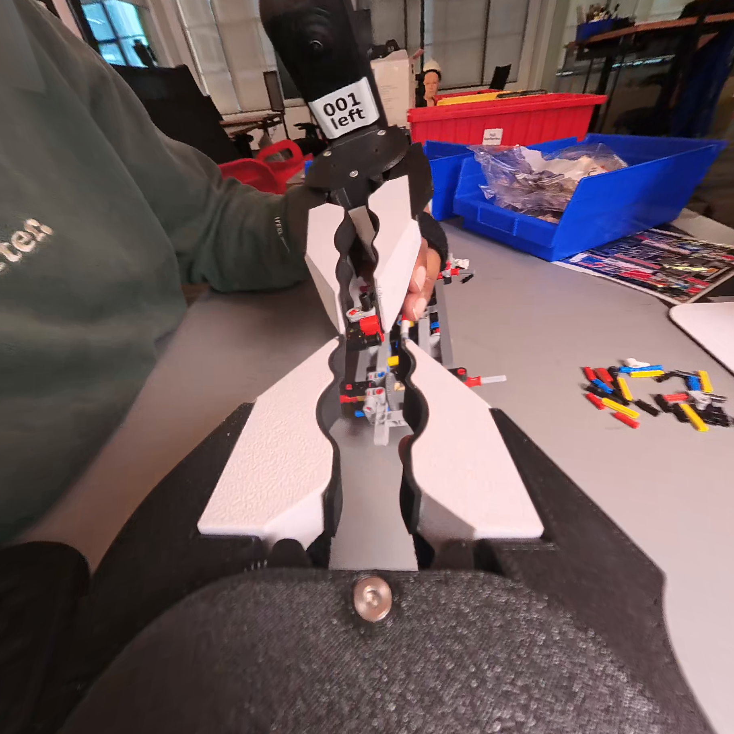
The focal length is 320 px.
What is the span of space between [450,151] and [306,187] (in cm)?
55.8

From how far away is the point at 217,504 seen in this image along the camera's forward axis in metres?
0.07

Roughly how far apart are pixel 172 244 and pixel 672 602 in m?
0.51

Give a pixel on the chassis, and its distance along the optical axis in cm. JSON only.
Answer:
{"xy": [377, 394], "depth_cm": 21.8}

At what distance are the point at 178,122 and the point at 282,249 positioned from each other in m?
1.02

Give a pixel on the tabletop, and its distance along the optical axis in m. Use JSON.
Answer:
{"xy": [604, 484], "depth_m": 0.196}

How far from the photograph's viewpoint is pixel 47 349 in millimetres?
234

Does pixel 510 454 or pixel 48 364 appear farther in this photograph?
pixel 48 364

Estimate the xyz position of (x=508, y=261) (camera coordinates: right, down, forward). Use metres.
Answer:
(0.199, -0.148, 0.448)

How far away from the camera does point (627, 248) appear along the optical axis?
43.9cm

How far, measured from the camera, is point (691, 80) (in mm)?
2347

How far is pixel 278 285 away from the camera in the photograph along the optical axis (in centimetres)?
44.1

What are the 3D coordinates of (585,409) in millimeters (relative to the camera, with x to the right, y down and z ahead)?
(167, 32, 242)

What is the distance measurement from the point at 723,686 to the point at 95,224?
1.566 feet

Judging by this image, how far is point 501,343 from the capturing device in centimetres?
31.3

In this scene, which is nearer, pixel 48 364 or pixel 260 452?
pixel 260 452

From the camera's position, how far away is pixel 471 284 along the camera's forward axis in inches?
16.04

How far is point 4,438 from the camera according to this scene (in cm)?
20.6
